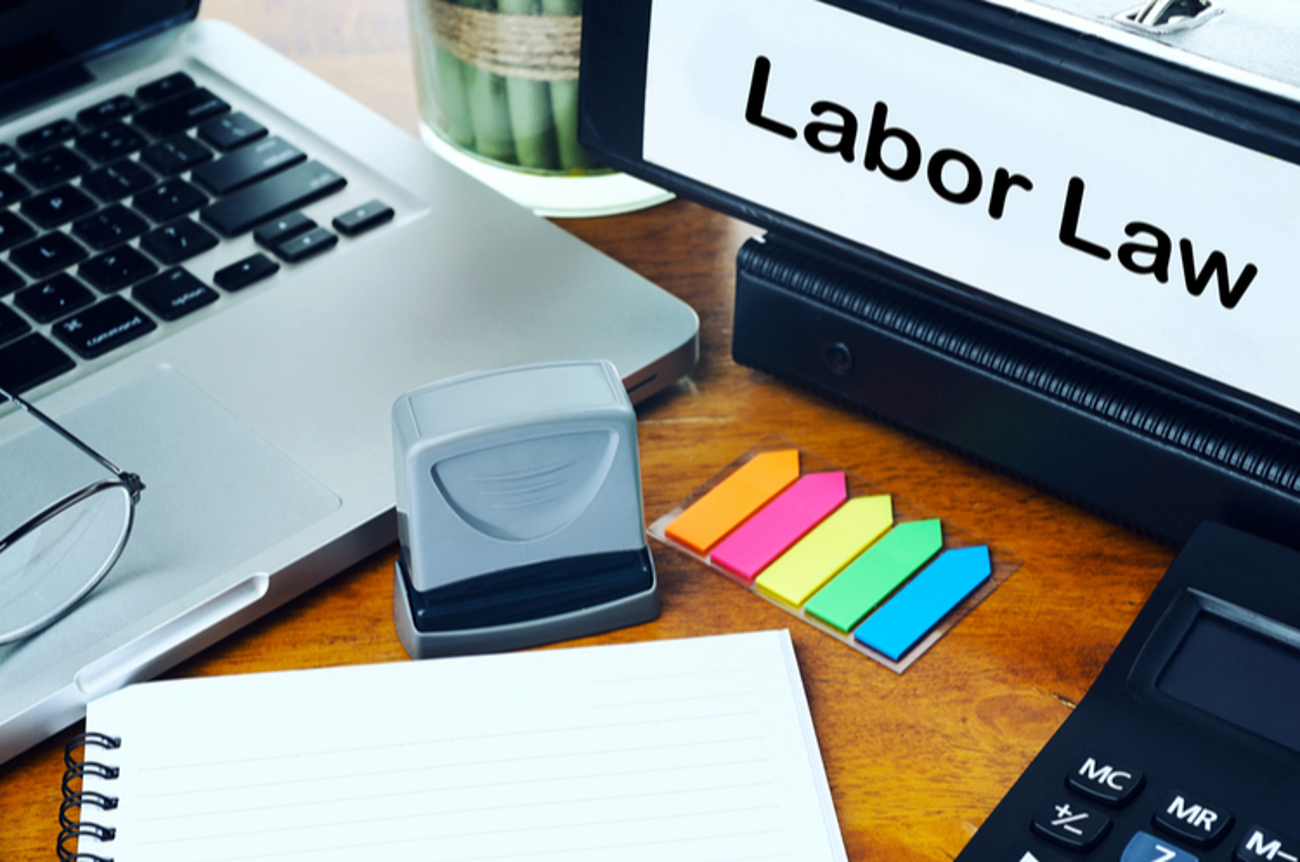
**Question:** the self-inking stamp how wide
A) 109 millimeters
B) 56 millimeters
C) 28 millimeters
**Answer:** B) 56 millimeters

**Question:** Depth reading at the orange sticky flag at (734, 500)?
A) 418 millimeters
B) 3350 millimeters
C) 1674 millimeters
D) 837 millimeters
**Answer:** A) 418 millimeters

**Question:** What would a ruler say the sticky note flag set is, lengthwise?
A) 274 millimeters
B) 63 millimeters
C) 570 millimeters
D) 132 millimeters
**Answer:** B) 63 millimeters

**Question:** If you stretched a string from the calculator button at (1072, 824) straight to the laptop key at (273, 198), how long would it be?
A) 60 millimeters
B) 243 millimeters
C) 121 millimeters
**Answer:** B) 243 millimeters

